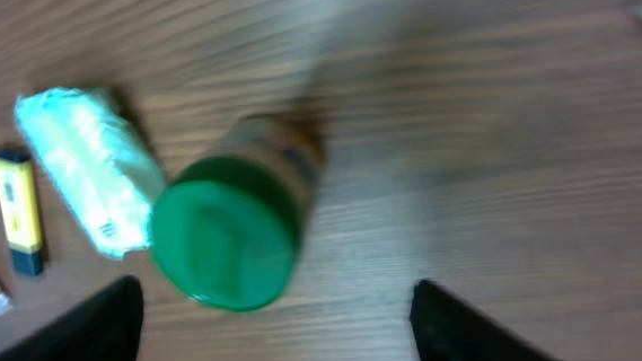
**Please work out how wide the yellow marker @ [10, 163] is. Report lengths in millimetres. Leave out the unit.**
28

